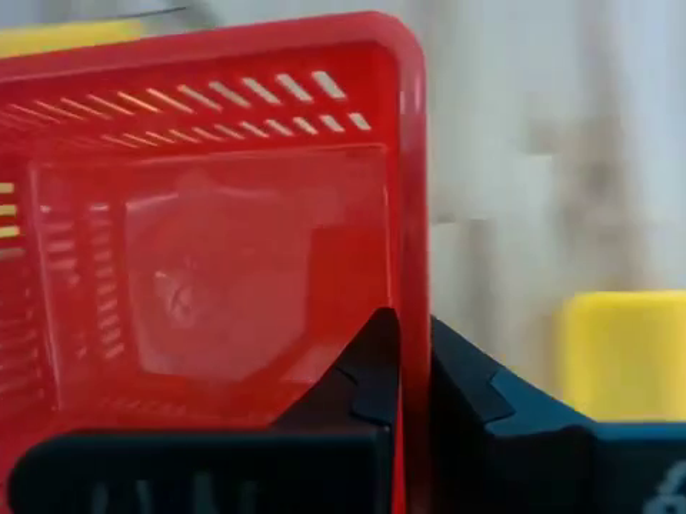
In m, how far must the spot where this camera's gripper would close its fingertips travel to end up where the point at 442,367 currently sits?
0.033

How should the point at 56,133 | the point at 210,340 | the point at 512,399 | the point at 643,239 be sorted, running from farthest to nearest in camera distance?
the point at 643,239 > the point at 210,340 > the point at 56,133 > the point at 512,399

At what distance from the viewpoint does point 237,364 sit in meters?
0.184

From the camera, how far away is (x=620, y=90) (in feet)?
1.026

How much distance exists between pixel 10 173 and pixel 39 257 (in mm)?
35

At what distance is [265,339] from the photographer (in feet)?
0.592

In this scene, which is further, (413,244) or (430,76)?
(430,76)

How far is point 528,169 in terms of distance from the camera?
324 mm

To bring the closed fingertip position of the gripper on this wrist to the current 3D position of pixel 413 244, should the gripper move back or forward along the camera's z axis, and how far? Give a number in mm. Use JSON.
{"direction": "back", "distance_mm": 32}

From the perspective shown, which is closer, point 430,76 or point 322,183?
point 322,183

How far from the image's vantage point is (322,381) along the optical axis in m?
0.069

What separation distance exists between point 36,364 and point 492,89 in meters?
0.314

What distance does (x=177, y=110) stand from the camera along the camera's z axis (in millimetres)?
137

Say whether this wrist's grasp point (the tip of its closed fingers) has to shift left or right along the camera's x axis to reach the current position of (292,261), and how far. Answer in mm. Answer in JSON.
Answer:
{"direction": "left", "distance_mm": 35}

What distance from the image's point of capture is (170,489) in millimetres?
35

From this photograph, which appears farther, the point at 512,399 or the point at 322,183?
the point at 322,183

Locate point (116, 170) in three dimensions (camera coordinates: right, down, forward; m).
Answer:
(-0.089, -0.034, 0.187)

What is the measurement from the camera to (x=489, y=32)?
32.6 centimetres

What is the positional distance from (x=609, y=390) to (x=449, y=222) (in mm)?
166

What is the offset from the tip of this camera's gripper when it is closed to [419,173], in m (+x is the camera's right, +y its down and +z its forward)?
(-0.004, -0.032, -0.034)

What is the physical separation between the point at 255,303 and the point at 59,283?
0.282ft

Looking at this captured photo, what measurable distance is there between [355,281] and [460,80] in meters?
0.226

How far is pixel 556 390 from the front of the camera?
32.4 centimetres

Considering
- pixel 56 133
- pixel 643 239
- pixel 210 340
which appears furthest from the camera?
pixel 643 239

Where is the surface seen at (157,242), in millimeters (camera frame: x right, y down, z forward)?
(-73, -6, 187)

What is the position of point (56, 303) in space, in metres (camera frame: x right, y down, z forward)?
(-0.119, 0.019, 0.199)

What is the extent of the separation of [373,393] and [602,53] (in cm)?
34.6
